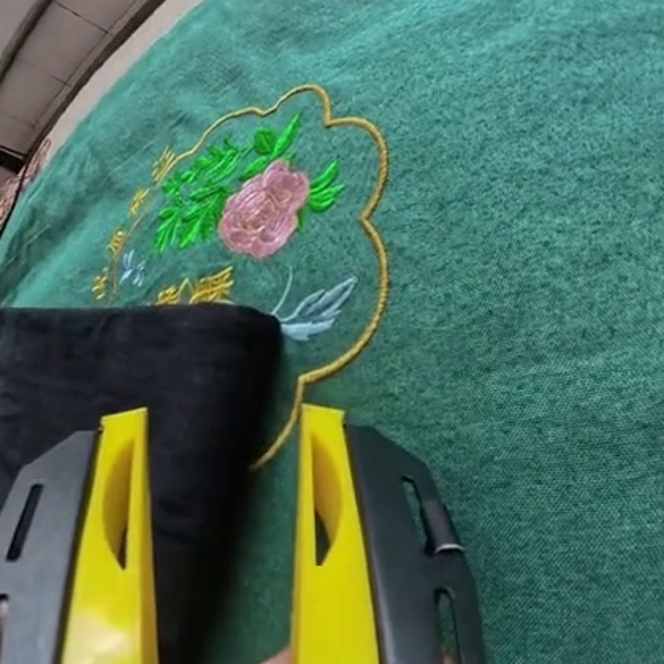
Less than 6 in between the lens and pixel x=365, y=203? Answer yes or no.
no
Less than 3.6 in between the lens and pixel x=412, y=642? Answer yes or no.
yes
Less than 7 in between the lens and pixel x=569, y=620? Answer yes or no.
yes
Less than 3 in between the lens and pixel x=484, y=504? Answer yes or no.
no
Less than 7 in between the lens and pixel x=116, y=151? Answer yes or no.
no
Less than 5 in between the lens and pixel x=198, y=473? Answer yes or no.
no
